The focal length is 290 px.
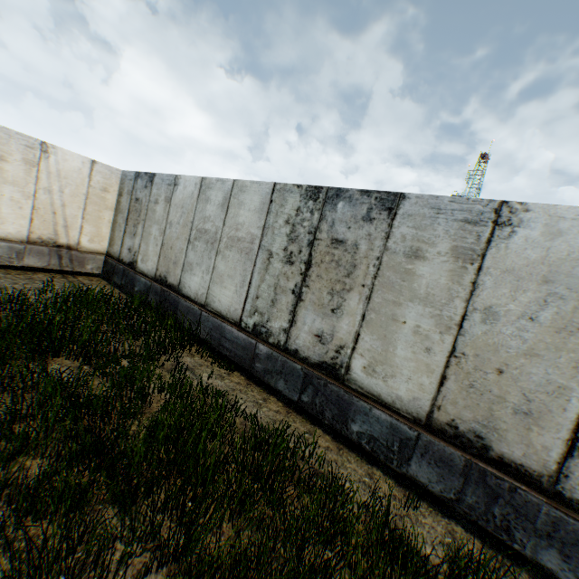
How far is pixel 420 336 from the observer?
3.83 metres

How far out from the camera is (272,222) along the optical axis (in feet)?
18.2

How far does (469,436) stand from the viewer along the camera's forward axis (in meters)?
3.43

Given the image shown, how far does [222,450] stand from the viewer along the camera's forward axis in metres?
3.04

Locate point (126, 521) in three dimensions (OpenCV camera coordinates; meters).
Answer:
(-1.40, 1.99, 2.48)

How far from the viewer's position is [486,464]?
331 centimetres

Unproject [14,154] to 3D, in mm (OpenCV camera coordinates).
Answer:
(-7406, -3648, 7809)

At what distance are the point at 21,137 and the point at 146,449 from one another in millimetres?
9547

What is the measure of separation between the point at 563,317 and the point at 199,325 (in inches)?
241

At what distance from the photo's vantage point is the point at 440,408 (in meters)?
3.63

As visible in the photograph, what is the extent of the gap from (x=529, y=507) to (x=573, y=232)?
290cm

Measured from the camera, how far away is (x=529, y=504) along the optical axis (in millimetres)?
3041

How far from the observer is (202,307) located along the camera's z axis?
6688 mm

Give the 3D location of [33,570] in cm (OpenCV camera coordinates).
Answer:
(-163, 179, 185)

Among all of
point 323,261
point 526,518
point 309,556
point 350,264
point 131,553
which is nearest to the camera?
point 131,553

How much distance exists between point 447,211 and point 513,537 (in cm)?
374

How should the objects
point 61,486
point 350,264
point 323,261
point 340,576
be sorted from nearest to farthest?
point 340,576
point 61,486
point 350,264
point 323,261

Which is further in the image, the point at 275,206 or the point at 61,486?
the point at 275,206

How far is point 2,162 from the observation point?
7672 mm

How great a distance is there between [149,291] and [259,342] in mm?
4336

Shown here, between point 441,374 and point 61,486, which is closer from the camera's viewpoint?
point 61,486

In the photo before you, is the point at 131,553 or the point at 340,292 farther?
the point at 340,292

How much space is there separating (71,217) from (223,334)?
23.1 feet
